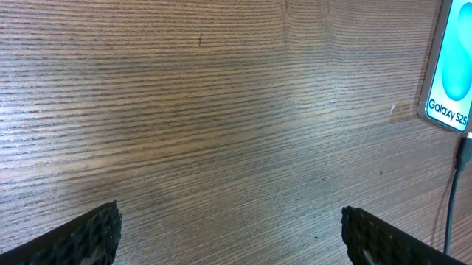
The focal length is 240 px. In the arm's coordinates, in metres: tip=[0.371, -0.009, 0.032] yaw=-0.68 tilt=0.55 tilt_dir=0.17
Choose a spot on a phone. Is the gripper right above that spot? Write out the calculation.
Phone: pixel (445, 105)
Where the gripper would land: (203, 187)
Gap right in the picture ~ 0.231 m
Gap up in the picture ~ 0.055 m
Picture right, in the arm's axes = (cos(yaw), sin(yaw)) = (cos(-0.68), sin(-0.68)) = (0.778, -0.629)
Picture up, in the arm's axes = (-sin(yaw), cos(yaw)) = (0.629, 0.778)
Move = gap right * picture right + gap up * picture up = 0.231 * (0.778, -0.629) + 0.055 * (0.629, 0.778) = (0.214, -0.103) m
Goal = tip + move = (0.371, -0.009) + (0.214, -0.103) = (0.585, -0.112) m
Length of the move = sqrt(0.214**2 + (-0.103)**2) = 0.237 m
Lined up (within 0.02 m)? 0.237 >= 0.02, so no
